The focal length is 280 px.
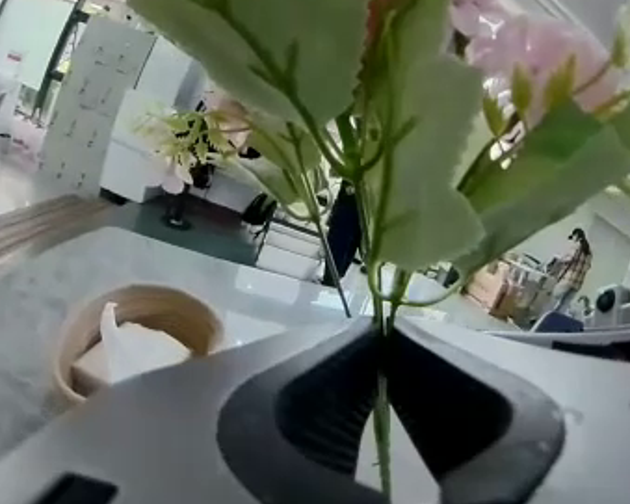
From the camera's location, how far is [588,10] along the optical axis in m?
2.06

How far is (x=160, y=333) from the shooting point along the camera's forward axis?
330 millimetres

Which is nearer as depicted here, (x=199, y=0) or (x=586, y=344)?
(x=199, y=0)

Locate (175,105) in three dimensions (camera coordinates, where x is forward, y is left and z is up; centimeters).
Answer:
(244.4, 142.8, 134.3)

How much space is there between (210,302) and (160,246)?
21.7 centimetres

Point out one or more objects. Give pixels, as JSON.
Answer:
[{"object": "stem", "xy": [383, 450]}]

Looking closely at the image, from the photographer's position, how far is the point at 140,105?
7.747 ft

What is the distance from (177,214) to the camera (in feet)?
8.93

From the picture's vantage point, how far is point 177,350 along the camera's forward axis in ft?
1.05

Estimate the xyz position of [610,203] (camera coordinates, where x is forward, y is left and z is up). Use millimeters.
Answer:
(3438, -5470, 565)

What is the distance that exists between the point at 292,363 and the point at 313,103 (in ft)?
0.25

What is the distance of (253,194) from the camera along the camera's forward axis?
310.1 cm

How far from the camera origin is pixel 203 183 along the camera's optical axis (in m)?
2.53

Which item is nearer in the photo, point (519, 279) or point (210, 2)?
point (210, 2)

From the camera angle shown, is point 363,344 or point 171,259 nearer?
point 363,344

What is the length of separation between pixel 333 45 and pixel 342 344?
3.54 inches

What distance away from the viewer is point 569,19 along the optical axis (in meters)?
2.20
